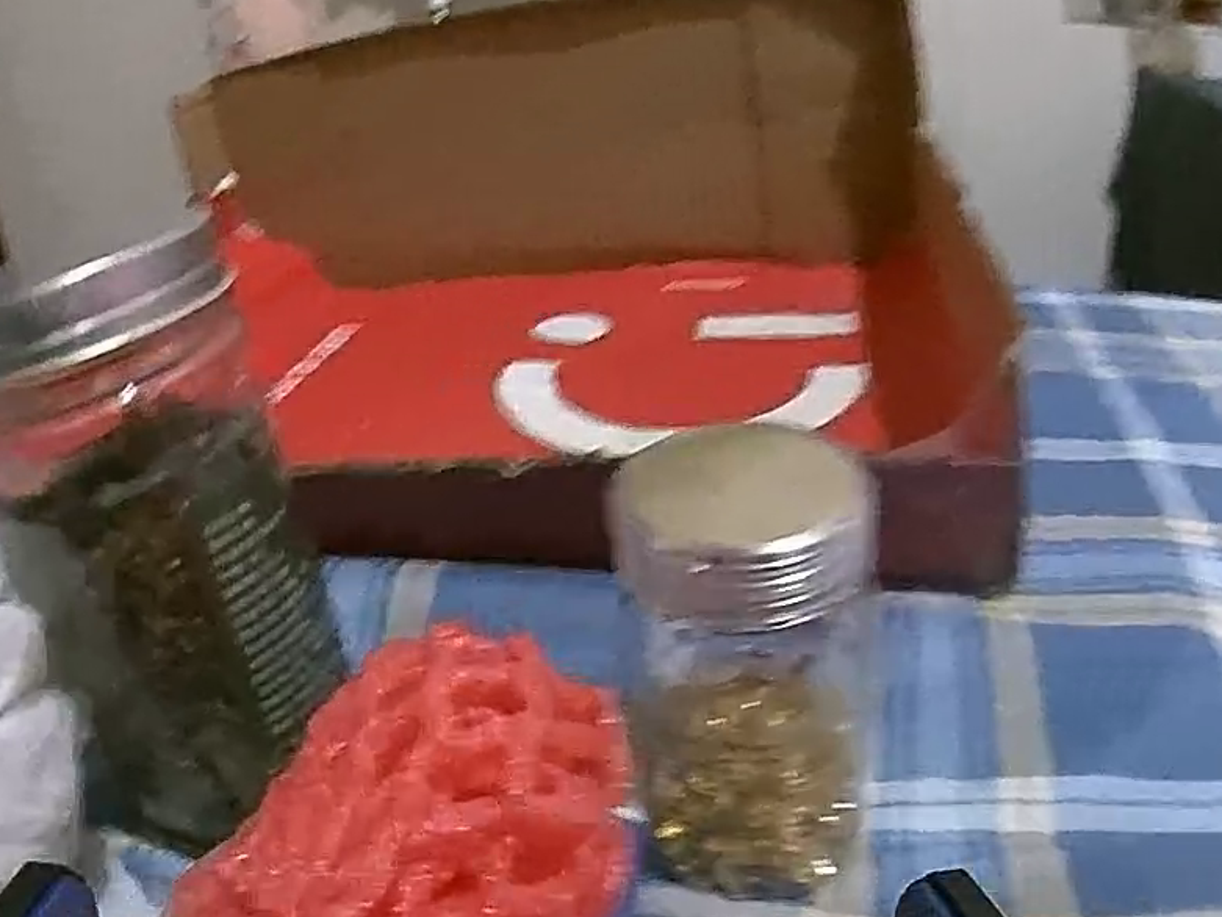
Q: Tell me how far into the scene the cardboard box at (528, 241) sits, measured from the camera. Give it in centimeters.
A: 47.0 cm
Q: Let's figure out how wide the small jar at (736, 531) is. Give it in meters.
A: 0.037 m
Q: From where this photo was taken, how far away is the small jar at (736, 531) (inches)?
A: 5.2 in
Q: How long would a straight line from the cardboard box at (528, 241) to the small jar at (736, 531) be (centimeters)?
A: 37.9 cm
